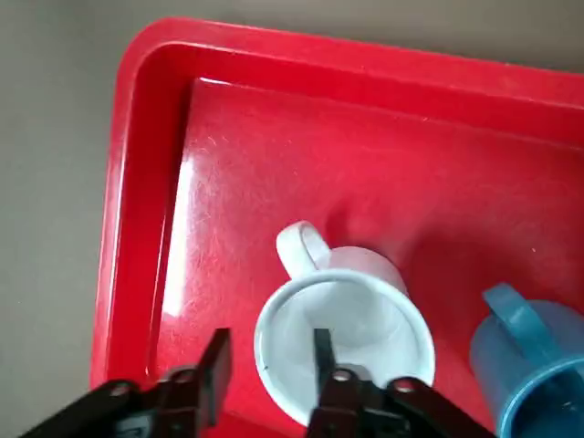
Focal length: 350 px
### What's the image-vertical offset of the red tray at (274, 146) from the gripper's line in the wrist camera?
Shift 9.2 cm up to line up.

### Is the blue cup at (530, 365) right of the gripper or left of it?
Going by the photo, right.

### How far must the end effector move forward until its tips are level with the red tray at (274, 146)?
About 6.6 cm along the axis.

